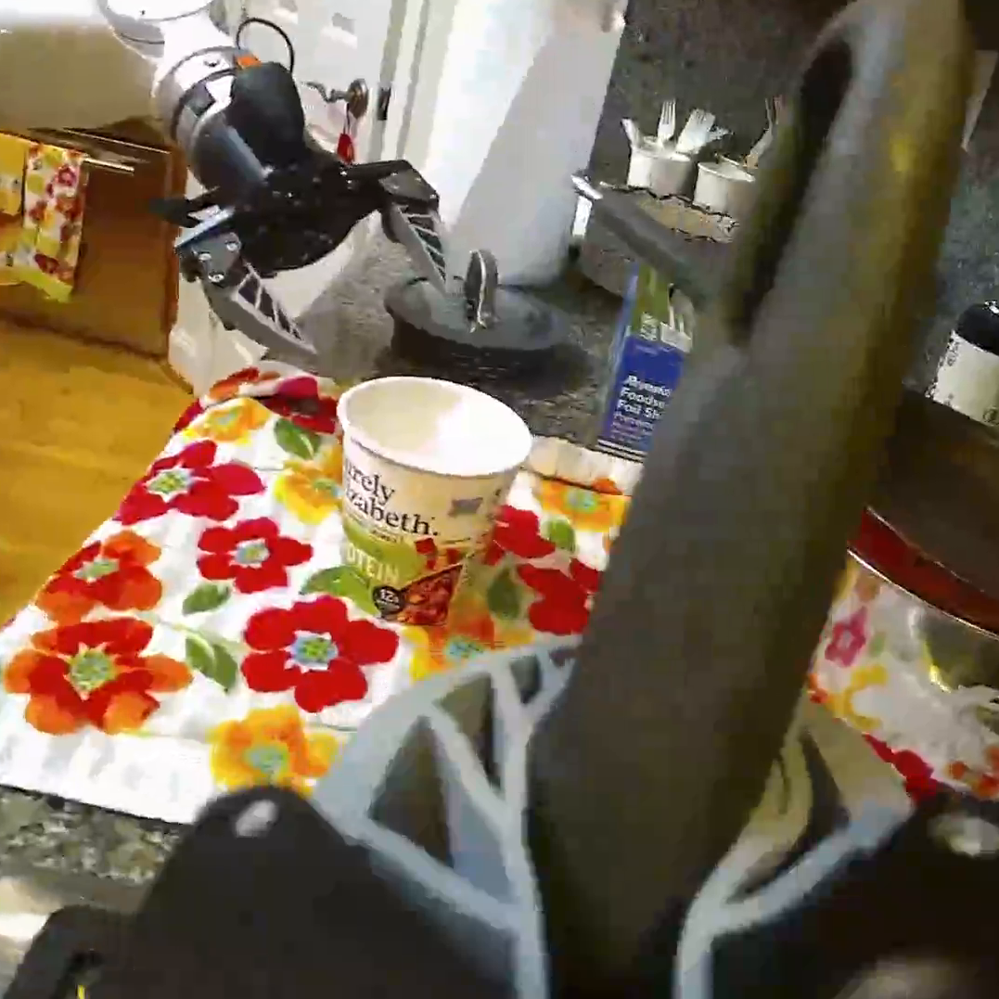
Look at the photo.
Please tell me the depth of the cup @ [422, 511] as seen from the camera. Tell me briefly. Its depth is about 40 cm.
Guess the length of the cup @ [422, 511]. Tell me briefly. Looks like 10 cm.
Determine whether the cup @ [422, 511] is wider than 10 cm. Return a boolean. False
